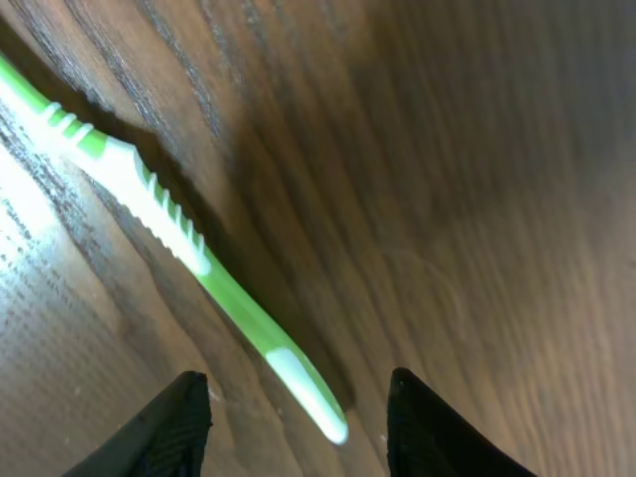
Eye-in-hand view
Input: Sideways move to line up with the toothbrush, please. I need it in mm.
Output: Left 42 mm
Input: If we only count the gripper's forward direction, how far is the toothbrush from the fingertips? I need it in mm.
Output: 28 mm
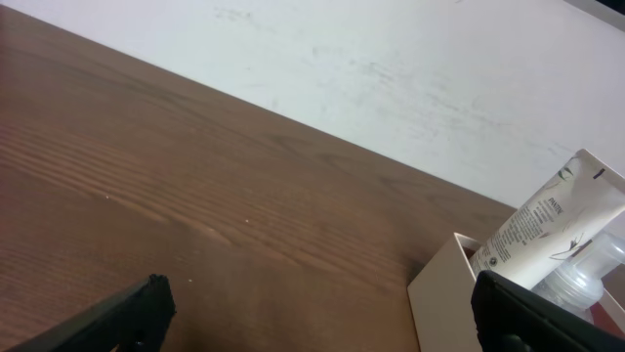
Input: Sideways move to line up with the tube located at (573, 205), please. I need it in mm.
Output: Right 187 mm
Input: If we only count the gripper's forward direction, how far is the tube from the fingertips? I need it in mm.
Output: 124 mm
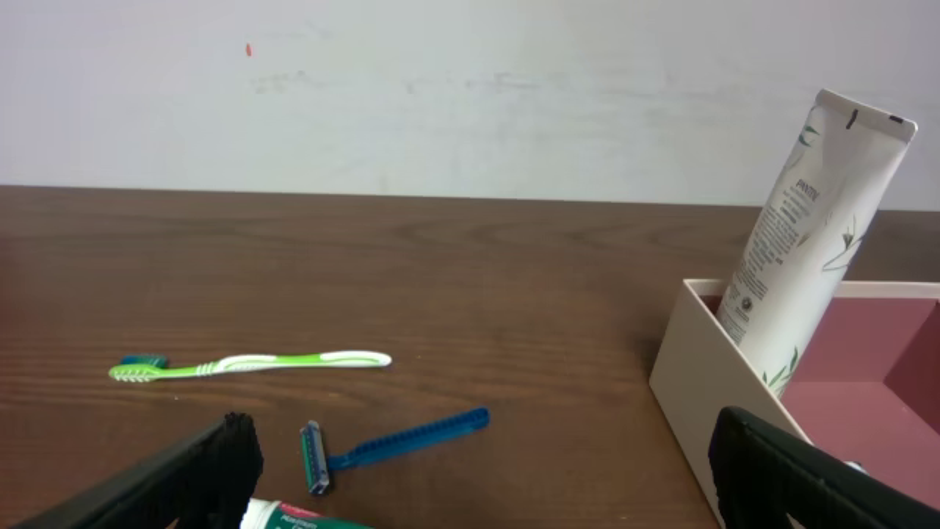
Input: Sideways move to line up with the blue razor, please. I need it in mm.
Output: Left 52 mm
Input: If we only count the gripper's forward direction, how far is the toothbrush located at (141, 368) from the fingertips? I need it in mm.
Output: 193 mm
